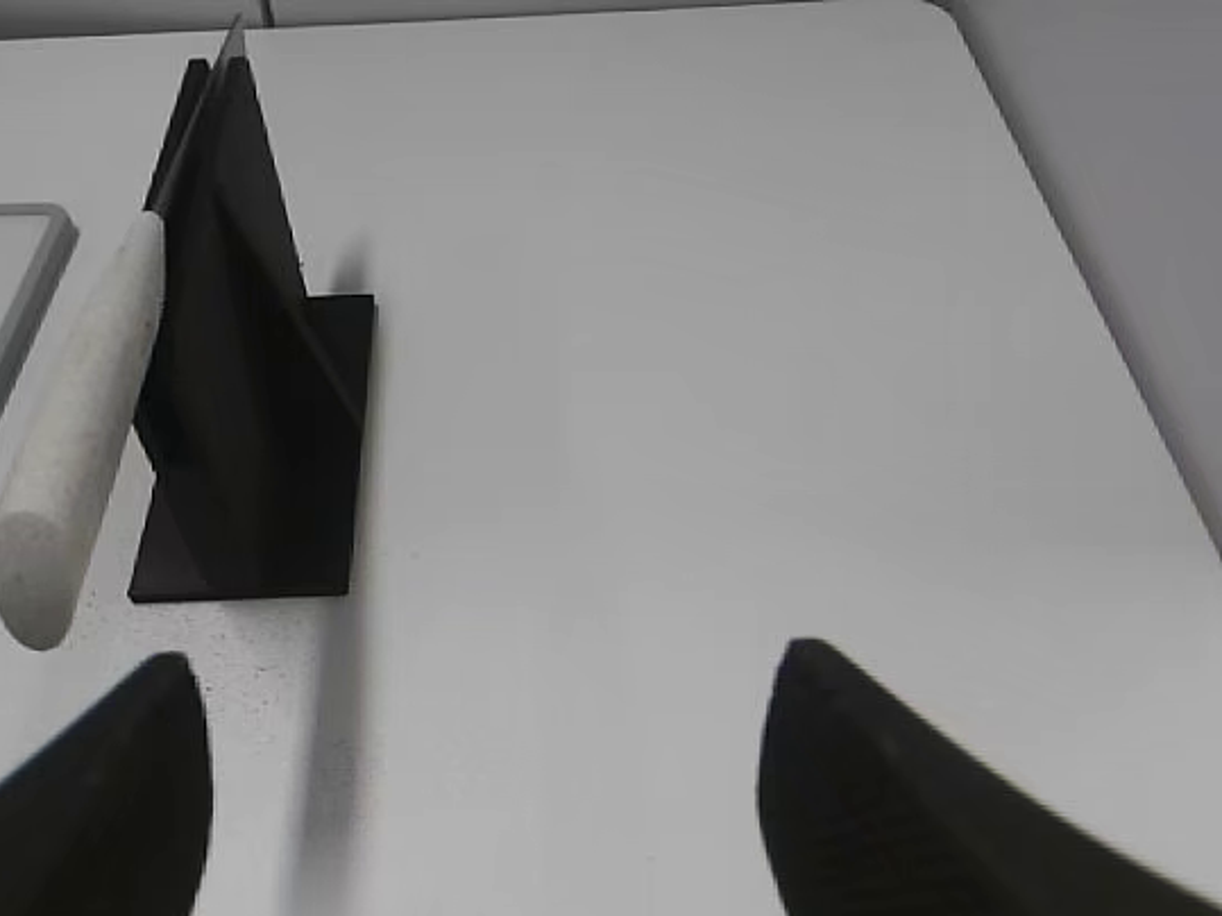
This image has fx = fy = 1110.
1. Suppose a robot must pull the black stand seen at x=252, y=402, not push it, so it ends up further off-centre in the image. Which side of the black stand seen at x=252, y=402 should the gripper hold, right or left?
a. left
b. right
a
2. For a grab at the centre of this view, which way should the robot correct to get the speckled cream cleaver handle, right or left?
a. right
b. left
b
